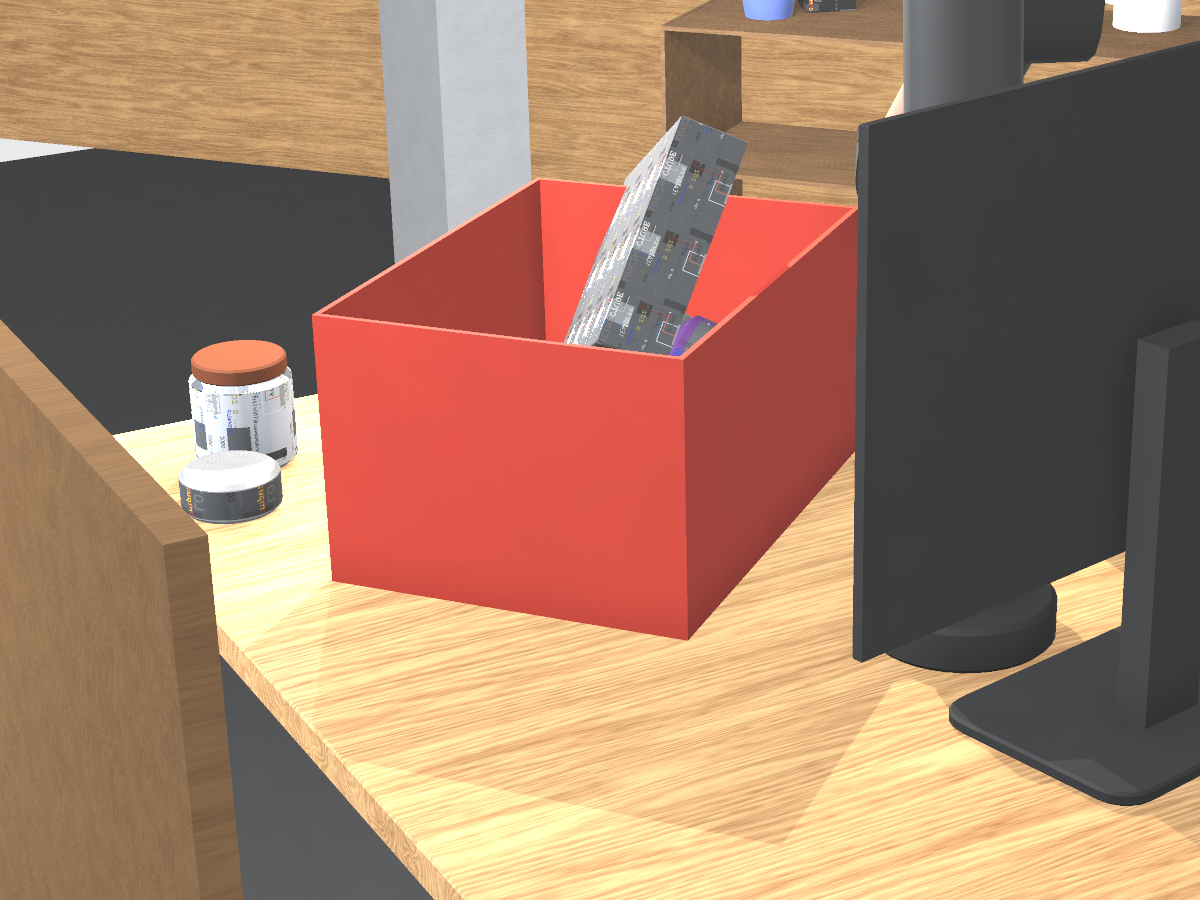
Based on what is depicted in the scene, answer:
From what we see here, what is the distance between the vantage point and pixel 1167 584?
5.215 ft

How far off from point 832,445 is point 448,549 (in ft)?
1.266

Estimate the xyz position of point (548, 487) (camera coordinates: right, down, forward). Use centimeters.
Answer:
(-3.8, 2.8, 178.6)

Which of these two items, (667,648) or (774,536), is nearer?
(667,648)

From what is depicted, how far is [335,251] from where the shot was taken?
18.214 ft

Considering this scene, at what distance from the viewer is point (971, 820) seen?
1.538 metres

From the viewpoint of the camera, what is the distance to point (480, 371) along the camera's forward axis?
69.86 inches

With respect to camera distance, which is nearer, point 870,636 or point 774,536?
point 870,636

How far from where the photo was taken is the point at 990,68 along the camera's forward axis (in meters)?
1.635

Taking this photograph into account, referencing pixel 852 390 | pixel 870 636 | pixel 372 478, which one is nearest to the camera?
pixel 870 636

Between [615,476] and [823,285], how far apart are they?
1.036ft

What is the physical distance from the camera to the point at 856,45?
5.460 m

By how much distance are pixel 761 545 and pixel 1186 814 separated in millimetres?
476

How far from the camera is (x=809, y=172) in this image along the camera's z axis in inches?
126.09

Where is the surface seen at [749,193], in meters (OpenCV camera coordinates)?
(0.352, -0.604, 5.703)

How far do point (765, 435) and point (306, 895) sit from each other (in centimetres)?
136.3

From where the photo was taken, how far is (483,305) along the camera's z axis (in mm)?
2076
